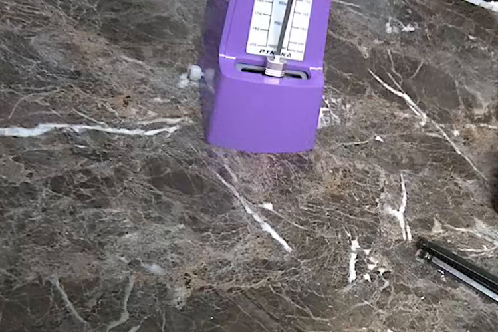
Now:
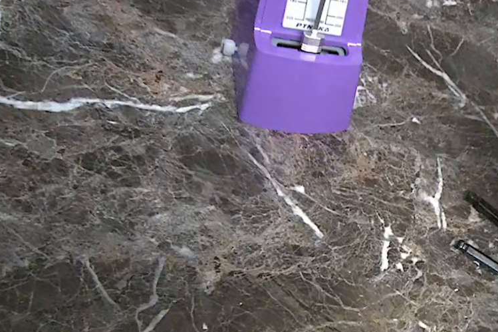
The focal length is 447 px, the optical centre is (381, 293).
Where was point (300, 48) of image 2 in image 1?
[264, 73]
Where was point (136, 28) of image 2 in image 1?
[103, 56]
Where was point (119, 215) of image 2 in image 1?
[88, 236]
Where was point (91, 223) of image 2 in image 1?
[60, 244]
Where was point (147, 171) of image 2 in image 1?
[116, 193]
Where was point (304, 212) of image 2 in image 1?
[272, 228]
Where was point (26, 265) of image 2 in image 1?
out of view
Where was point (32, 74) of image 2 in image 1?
out of view
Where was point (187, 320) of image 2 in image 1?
out of view
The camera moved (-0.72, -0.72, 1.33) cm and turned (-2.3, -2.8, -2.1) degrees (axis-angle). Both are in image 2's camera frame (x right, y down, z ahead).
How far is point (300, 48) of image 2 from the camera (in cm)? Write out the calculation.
Same point in image 1: (264, 73)
Lens distortion: small, but non-square pixels can throw off triangulation
Depth ≈ 31.2 cm
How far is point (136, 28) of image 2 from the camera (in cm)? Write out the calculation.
Same point in image 1: (103, 56)
Lens distortion: small, but non-square pixels can throw off triangulation
Depth ≈ 34.2 cm
